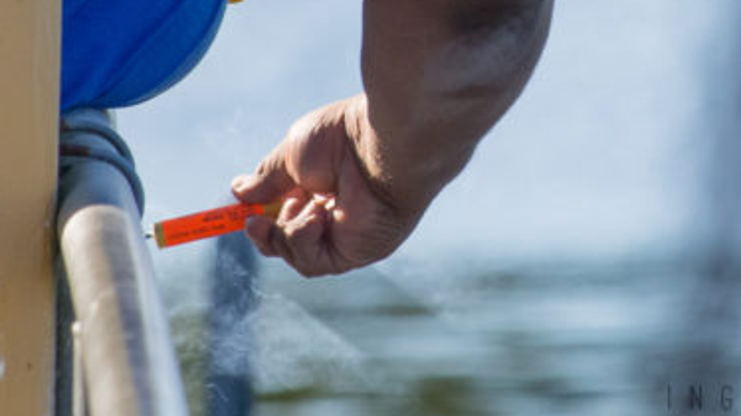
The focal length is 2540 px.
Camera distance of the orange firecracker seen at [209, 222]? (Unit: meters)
1.780 m
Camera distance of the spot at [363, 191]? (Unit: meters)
1.645 m
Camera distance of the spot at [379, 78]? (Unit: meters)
1.535 m
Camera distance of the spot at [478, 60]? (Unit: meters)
1.504 m
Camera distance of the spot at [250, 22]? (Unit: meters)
2.393 m
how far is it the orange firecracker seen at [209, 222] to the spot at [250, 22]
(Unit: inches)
24.8 in
